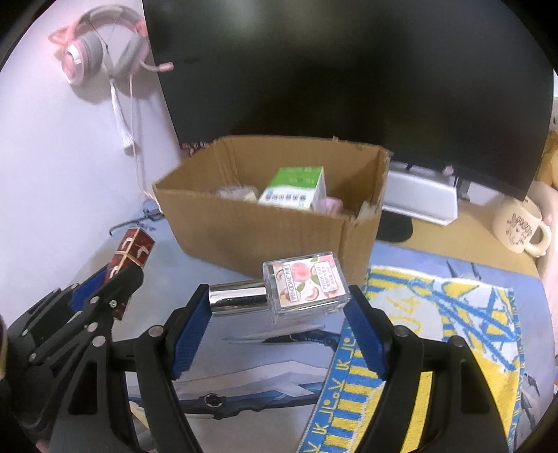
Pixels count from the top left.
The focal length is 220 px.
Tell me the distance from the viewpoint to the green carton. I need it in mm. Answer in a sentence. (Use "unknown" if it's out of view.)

It's about 183 mm away.

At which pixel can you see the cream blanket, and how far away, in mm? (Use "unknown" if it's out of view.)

unknown

